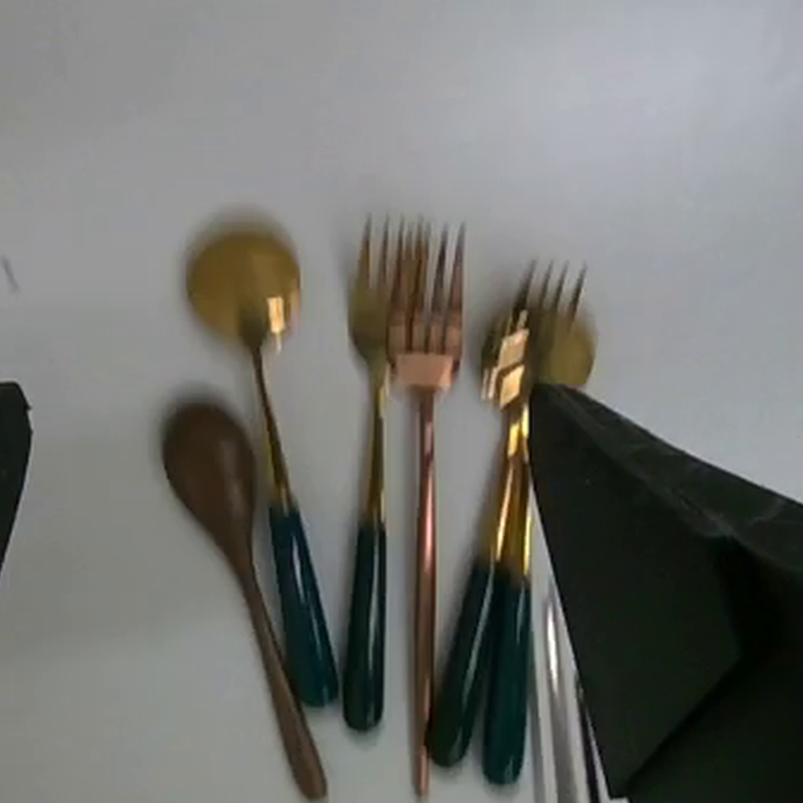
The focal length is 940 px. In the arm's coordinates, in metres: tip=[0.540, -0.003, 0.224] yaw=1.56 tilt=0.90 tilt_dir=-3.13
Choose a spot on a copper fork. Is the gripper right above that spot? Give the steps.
Copper fork: at (425, 337)
Going straight down, the gripper lands at: (306, 350)
Offset right in the image: about 0.043 m
Offset up in the image: about 0.004 m
Image right, in the arm's axes = (cos(yaw), sin(yaw)) = (cos(1.56), sin(1.56)) = (0.011, 1.000)
Image up, in the arm's axes = (-sin(yaw), cos(yaw)) = (-1.000, 0.011)
Move = offset right * image right + offset up * image up = 0.043 * (0.011, 1.000) + 0.004 * (-1.000, 0.011) = (-0.004, 0.043) m
New position = tip + move = (0.540, -0.003) + (-0.004, 0.043) = (0.536, 0.040) m
Distance to move = sqrt((-0.004)^2 + 0.043^2) = 0.043 m
Lined up (within 0.02 m)? 0.043 >= 0.02, so no
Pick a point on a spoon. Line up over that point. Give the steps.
Spoon: at (208, 453)
Going straight down, the gripper lands at: (306, 350)
Offset right in the image: about -0.035 m
Offset up in the image: about -0.036 m
Image right, in the arm's axes = (cos(yaw), sin(yaw)) = (cos(1.56), sin(1.56)) = (0.011, 1.000)
Image up, in the arm's axes = (-sin(yaw), cos(yaw)) = (-1.000, 0.011)
Move = offset right * image right + offset up * image up = -0.035 * (0.011, 1.000) + (-0.036) * (-1.000, 0.011) = (0.036, -0.035) m
New position = tip + move = (0.540, -0.003) + (0.036, -0.035) = (0.576, -0.038) m
Distance to move = sqrt(0.036^2 + (-0.035)^2) = 0.050 m
Lined up before moving (within 0.02 m)? 0.050 >= 0.02, so no
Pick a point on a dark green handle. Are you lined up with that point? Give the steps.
Dark green handle: at (308, 646)
Going straight down, the gripper lands at: (306, 350)
Offset right in the image: about 0.000 m
Offset up in the image: about -0.108 m
Image right, in the arm's axes = (cos(yaw), sin(yaw)) = (cos(1.56), sin(1.56)) = (0.011, 1.000)
Image up, in the arm's axes = (-sin(yaw), cos(yaw)) = (-1.000, 0.011)
Move = offset right * image right + offset up * image up = 0.000 * (0.011, 1.000) + (-0.108) * (-1.000, 0.011) = (0.108, -0.001) m
New position = tip + move = (0.540, -0.003) + (0.108, -0.001) = (0.648, -0.004) m
Distance to move = sqrt(0.108^2 + (-0.001)^2) = 0.108 m
Lined up (within 0.02 m)? 0.108 >= 0.02, so no
